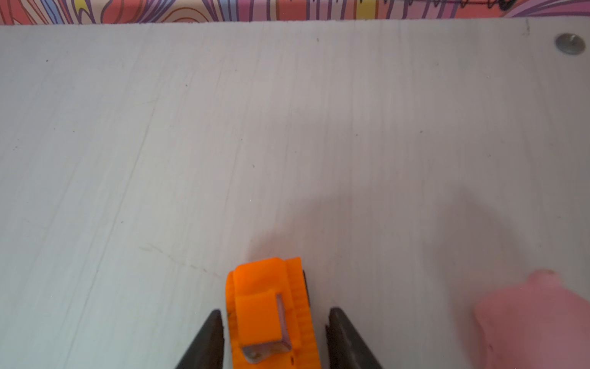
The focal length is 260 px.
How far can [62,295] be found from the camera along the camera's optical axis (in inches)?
4.41

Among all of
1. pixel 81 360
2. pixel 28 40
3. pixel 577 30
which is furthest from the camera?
pixel 28 40

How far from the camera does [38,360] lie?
10.3 centimetres

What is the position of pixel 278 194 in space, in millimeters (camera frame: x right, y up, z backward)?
(-9, -4, -125)

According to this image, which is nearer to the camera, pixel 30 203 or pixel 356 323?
pixel 356 323

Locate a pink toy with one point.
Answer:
(555, 338)

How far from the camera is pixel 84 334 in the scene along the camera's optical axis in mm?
106

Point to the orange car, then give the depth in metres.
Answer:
[273,329], 0.071 metres

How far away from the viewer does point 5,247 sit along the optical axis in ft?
0.399

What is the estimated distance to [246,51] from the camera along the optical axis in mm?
160

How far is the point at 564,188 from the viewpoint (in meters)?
0.120

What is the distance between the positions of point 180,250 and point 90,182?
6.8cm

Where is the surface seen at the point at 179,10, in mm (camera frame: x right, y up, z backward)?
(-179, 251, -376)

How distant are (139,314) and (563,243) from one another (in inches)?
6.89

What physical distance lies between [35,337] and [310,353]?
12.3 cm

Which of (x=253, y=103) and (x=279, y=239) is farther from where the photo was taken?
(x=253, y=103)

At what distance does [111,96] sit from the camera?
0.503ft

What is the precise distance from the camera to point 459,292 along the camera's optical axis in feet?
0.347

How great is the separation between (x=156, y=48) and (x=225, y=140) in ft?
0.293
